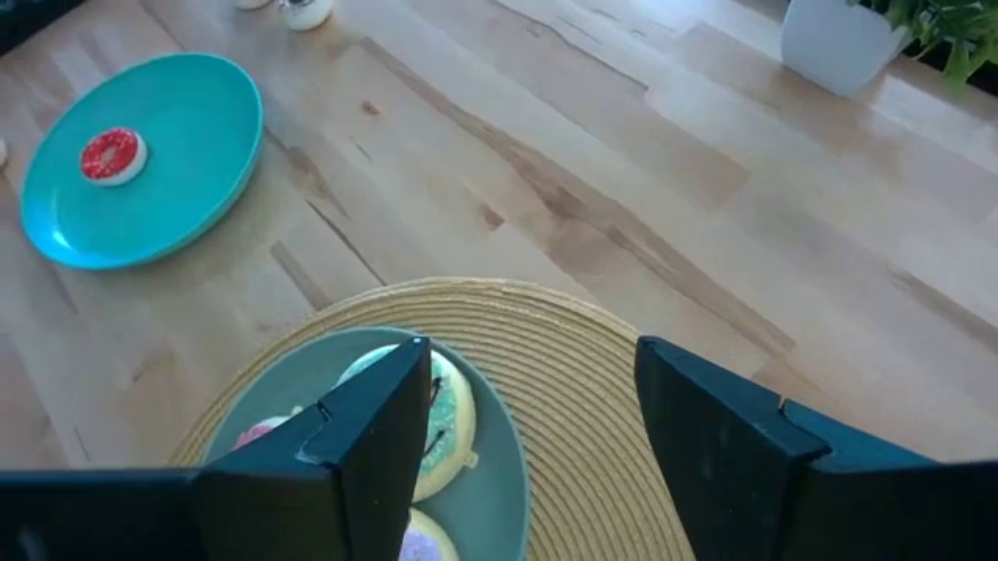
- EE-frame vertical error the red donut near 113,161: Up 5 mm.
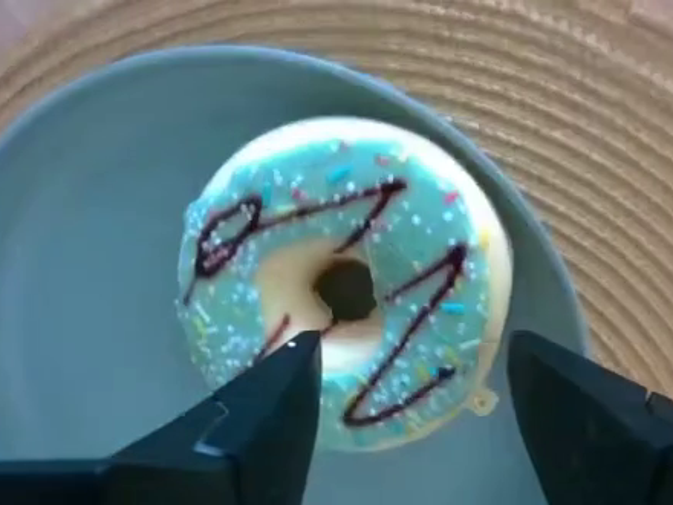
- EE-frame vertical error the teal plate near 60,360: Down 23 mm.
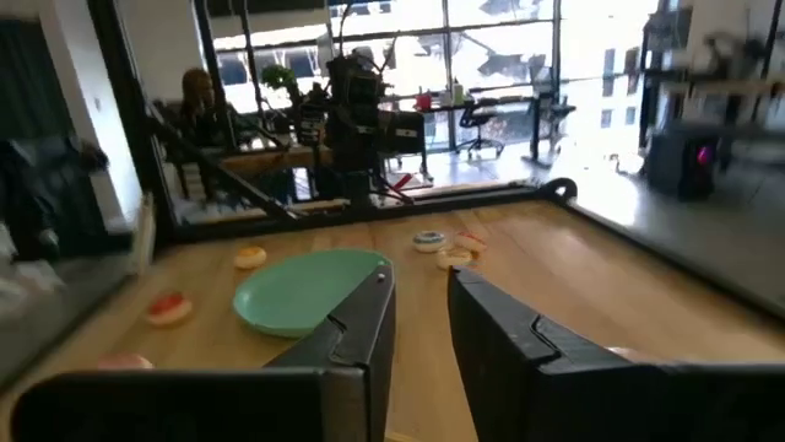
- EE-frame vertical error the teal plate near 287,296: Down 208 mm.
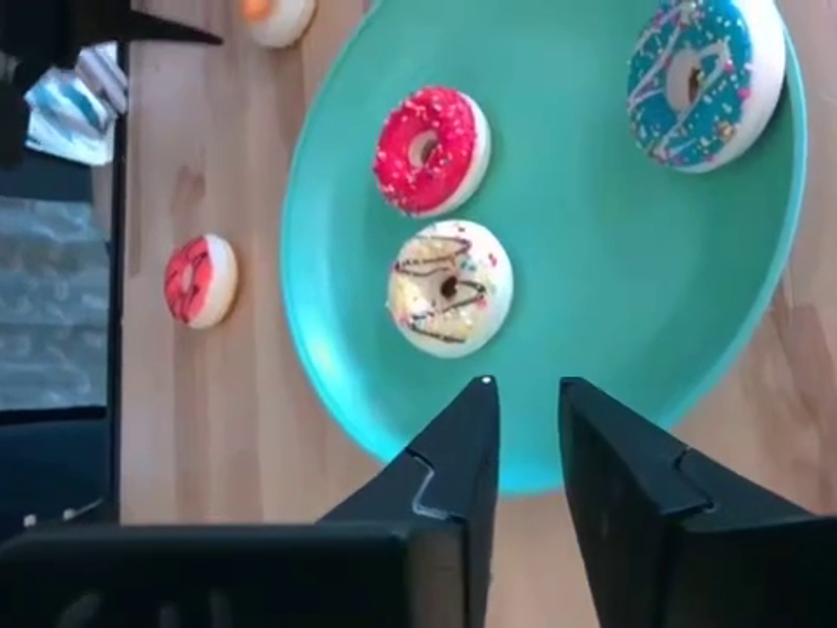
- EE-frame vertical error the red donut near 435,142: Up 41 mm.
